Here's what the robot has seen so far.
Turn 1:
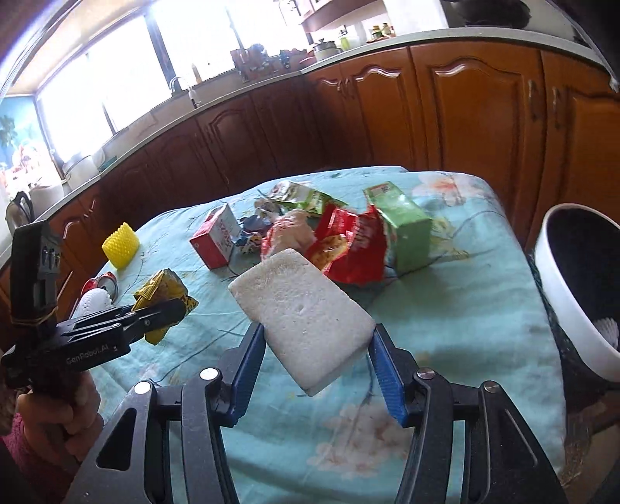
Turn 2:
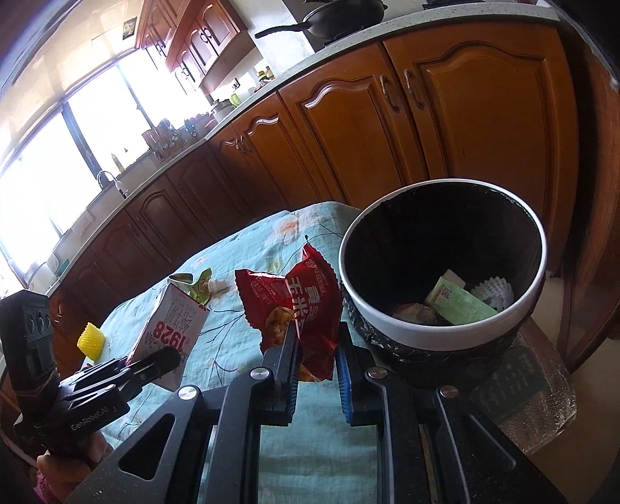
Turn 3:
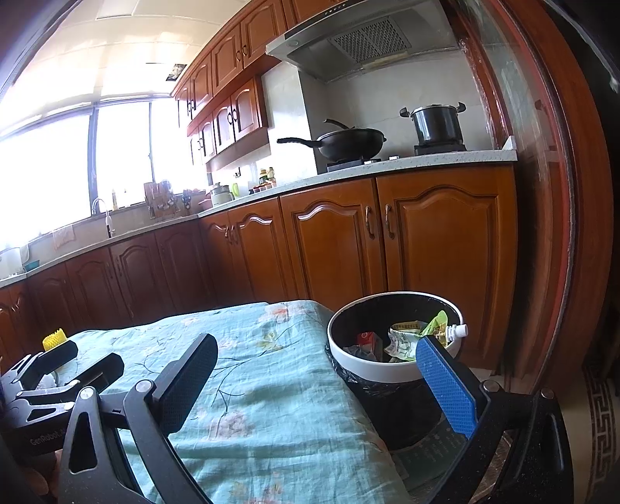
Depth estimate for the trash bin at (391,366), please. Approximately 238mm.
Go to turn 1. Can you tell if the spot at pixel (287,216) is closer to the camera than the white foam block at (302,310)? No.
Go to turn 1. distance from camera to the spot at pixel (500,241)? Approximately 176mm.
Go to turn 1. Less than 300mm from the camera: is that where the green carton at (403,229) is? Yes.
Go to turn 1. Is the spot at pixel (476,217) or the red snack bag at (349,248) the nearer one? The red snack bag at (349,248).
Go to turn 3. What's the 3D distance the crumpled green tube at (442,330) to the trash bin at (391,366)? Approximately 84mm.
